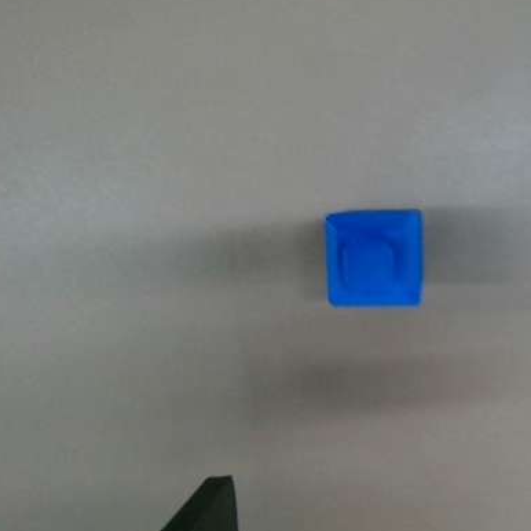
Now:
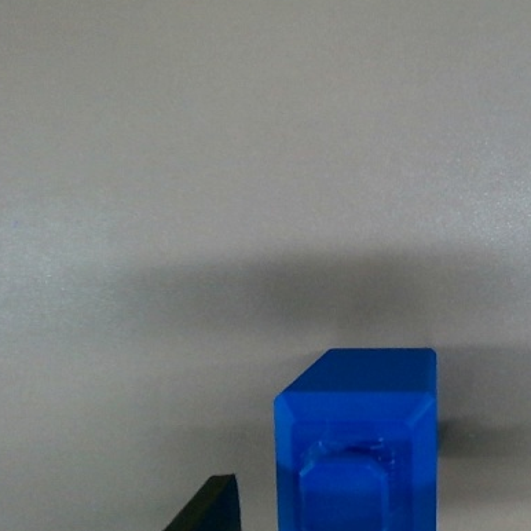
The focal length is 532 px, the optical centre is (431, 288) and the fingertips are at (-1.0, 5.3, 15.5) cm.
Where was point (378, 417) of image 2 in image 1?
[387, 224]
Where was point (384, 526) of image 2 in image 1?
[391, 283]
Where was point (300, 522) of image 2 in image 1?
[343, 284]
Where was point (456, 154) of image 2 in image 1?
[434, 75]
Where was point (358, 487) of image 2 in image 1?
[377, 258]
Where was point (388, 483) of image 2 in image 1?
[394, 258]
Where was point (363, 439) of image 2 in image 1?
[379, 236]
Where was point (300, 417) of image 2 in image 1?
[341, 226]
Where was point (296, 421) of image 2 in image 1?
[339, 229]
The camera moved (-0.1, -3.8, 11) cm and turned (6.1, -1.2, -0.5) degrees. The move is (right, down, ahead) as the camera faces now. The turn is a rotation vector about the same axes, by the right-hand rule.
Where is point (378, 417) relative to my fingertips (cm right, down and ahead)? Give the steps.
Match in image 1: (387, 224)
Lens distortion: small
Without the rotation = (387, 224) rotated by (-6.1, 1.2, 0.5) degrees = (399, 281)
Shift in y = 281 - 417 = -136 px
Pixels from centre = 281 - 288 = -7 px
Depth = (focal length * move down - pixels from centre * move ahead) / shift = (532 * (-3.8) - (-7) * 11) / (-136) = (-2021.6 - (-77)) / (-136) = -1944.6 / (-136) = 14.3 cm
Right of the camera = (x - centre x) * depth / focal length = (378 - 431) * 14.3 / 532 = -1.4 cm
Down from the camera = (y - centre y) * depth / focal length = (417 - 288) * 14.3 / 532 = 3.5 cm
Offset = (right, down, depth) - fingertips = (-1.4, 3.5, 14.3) - (-1.0, 5.3, 15.5) = (-0.4, -1.8, -1.2) cm
Would closing now pinch that exact spot? no
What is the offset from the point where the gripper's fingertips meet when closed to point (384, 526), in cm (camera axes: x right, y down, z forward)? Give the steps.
Match in image 1: (391, 283)
Lens distortion: small
Without the rotation = (391, 283) rotated by (-6.1, 1.2, 0.5) degrees = (402, 339)
Shift in y = 339 - 526 = -187 px
Pixels from centre = 339 - 288 = 51 px
Depth = (focal length * move down - pixels from centre * move ahead) / shift = (532 * (-3.8) - 51 * 11) / (-187) = (-2021.6 - 561) / (-187) = -2582.6 / (-187) = 13.8 cm
Right of the camera = (x - centre x) * depth / focal length = (384 - 431) * 13.8 / 532 = -1.2 cm
Down from the camera = (y - centre y) * depth / focal length = (526 - 288) * 13.8 / 532 = 6.2 cm
Offset = (right, down, depth) - fingertips = (-1.2, 6.2, 13.8) - (-1.0, 5.3, 15.5) = (-0.2, 0.9, -1.7) cm
Would closing now pinch that exact spot? yes
